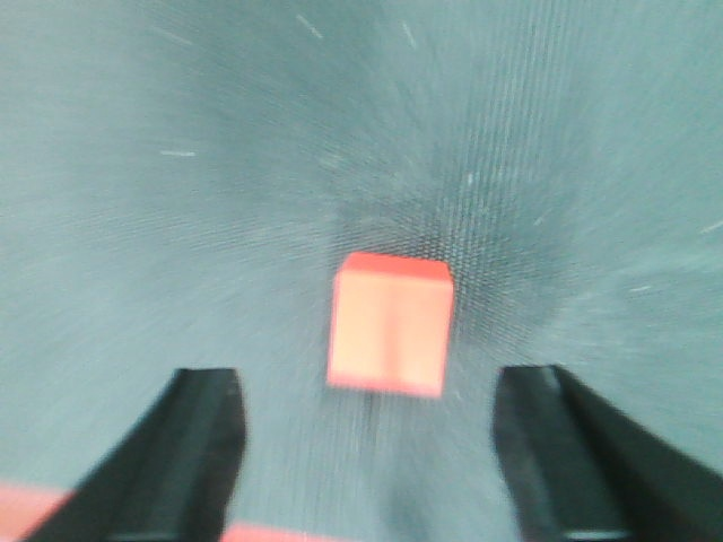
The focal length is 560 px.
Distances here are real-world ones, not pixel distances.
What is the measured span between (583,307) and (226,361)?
130 millimetres

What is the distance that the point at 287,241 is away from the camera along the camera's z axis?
200mm

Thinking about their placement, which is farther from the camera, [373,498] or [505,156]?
[373,498]

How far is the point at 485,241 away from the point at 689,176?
0.219 feet

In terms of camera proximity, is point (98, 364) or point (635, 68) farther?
point (98, 364)

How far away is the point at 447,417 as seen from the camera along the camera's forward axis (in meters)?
0.205

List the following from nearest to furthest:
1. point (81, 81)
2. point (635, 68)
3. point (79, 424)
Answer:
point (635, 68) < point (81, 81) < point (79, 424)

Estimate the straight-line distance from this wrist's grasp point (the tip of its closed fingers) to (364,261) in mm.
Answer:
70

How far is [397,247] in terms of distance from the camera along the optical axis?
0.643 feet

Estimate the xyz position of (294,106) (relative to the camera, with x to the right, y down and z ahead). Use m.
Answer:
(-0.023, -0.050, 0.191)

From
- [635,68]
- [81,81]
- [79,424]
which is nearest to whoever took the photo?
[635,68]

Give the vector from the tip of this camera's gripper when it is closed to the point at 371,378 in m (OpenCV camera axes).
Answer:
(0.003, 0.009, 0.050)

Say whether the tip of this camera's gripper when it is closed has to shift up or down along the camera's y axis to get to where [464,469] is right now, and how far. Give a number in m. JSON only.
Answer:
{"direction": "down", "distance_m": 0.051}

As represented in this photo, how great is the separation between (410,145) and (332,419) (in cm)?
10.5

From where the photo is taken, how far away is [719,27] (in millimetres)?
171

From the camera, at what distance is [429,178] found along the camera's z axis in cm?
19.0

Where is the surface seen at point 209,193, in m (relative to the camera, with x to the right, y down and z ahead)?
(-0.054, -0.021, 0.199)

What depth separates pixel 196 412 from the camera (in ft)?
0.320

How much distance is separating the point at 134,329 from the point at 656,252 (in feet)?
0.613

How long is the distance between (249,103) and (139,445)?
0.136 meters

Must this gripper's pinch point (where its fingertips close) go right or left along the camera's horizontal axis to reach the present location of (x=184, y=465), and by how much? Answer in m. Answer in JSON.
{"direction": "left", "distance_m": 0.029}

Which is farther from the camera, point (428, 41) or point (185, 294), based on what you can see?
point (185, 294)

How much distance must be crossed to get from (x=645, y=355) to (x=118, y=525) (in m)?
0.178

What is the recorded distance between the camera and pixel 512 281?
0.633 feet

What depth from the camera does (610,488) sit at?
0.090 meters

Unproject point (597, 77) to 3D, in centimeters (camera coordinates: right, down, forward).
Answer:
(7.4, -5.5, 17.7)

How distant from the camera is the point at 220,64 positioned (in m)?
0.190
